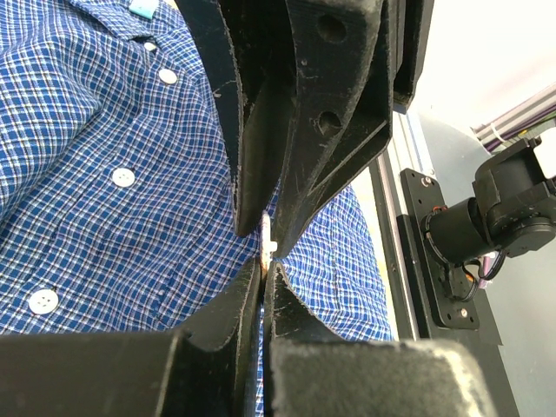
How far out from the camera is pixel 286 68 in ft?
0.450

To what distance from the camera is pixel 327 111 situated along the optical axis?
0.107 meters

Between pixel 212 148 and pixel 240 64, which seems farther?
pixel 212 148

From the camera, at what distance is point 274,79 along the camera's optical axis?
0.134 m

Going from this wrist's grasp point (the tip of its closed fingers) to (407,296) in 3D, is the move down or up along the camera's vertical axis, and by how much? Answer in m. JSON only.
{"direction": "down", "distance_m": 0.066}

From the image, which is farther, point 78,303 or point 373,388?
point 78,303

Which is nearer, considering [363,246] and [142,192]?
[142,192]

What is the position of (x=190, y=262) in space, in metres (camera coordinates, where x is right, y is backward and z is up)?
(-0.053, -0.194, -0.030)

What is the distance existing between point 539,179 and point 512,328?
22.7 centimetres

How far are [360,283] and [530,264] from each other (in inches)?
16.22

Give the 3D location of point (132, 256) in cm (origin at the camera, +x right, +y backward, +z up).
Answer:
(-8.9, -19.9, -2.7)

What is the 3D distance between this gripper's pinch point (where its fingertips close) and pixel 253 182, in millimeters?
38

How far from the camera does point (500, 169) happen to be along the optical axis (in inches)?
12.48

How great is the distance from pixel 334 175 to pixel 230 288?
79mm

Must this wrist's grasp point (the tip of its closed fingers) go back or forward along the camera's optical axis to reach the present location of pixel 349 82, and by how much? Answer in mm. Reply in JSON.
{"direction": "back", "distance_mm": 54}

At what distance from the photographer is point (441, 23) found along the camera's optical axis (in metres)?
0.475

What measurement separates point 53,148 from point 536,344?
0.551 m

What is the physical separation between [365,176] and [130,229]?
281 mm

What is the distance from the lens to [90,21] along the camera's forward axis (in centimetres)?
26.2

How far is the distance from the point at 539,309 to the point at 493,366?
0.569 metres

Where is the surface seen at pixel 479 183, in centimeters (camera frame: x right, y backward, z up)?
(19.7, -33.9, 2.8)

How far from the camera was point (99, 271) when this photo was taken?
19.3 cm

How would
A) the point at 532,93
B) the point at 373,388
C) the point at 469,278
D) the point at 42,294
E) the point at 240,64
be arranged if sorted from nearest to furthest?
the point at 373,388 → the point at 240,64 → the point at 42,294 → the point at 469,278 → the point at 532,93

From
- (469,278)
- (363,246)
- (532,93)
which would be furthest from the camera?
(532,93)

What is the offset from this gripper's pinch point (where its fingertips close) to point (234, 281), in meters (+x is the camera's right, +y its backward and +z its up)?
(-0.009, 0.032, 0.000)

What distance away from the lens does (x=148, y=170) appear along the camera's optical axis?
224mm

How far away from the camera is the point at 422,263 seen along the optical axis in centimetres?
37.6
